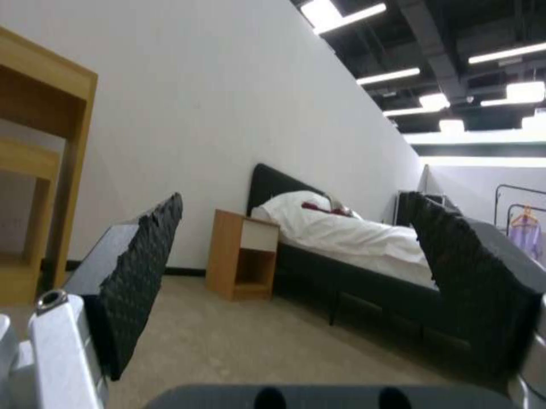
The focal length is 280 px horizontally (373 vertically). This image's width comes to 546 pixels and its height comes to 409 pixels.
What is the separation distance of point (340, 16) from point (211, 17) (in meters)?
3.27

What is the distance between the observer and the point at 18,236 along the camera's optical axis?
1.34 meters

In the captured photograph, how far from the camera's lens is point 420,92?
605.9cm

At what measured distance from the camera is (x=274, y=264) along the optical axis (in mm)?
2010

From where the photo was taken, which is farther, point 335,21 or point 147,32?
point 335,21

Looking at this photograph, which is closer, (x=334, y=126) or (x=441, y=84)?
(x=334, y=126)

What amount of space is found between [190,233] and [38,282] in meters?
0.95

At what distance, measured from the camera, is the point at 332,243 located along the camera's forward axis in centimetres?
180.2

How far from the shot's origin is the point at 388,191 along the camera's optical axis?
13.951 feet

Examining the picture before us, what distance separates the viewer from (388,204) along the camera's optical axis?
428.0 centimetres

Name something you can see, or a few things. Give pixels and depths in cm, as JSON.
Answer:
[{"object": "bed", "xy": [342, 238], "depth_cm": 176.3}]

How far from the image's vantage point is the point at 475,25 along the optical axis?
4.61 m

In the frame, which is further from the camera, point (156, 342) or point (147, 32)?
point (147, 32)

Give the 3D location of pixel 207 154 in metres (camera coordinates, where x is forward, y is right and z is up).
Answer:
(2.138, -0.507, 0.289)

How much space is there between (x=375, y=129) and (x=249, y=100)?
2195 millimetres

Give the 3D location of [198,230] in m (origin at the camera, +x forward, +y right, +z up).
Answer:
(2.126, -0.574, -0.151)

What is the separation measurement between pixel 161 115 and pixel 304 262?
48.68 inches

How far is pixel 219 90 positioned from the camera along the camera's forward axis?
2.18 m
